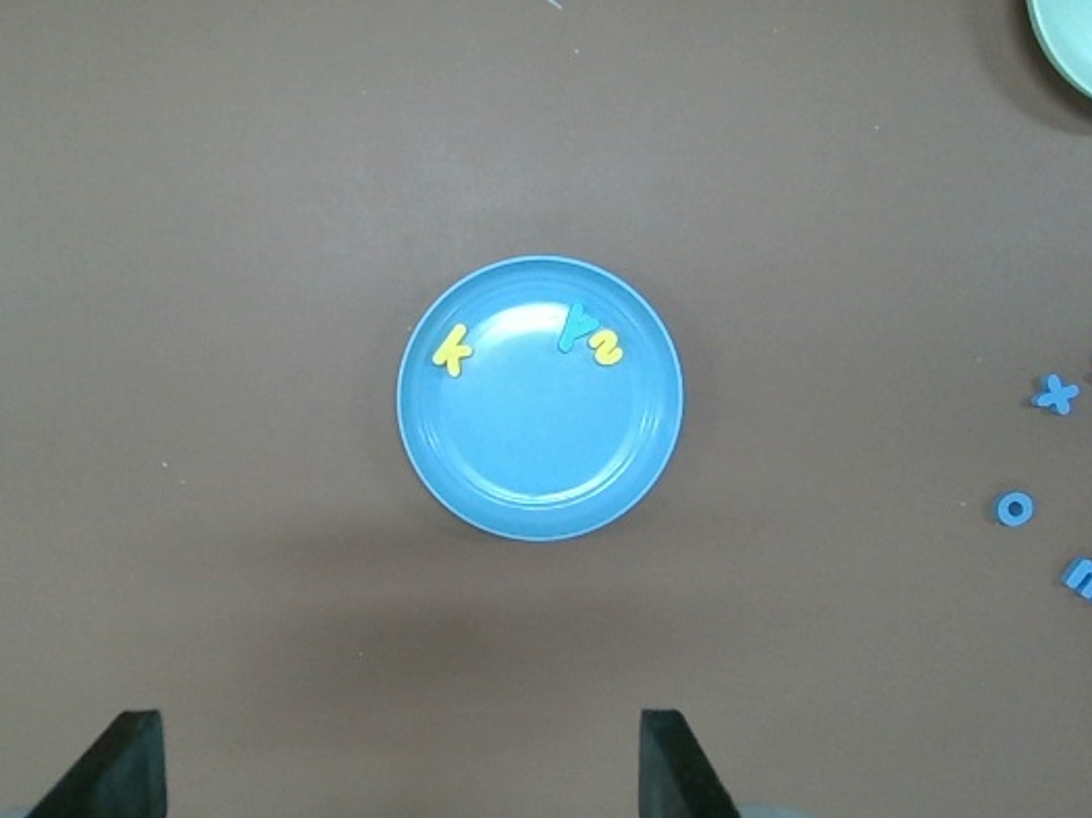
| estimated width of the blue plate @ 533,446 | 199 mm |
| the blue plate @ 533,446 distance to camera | 574 mm |
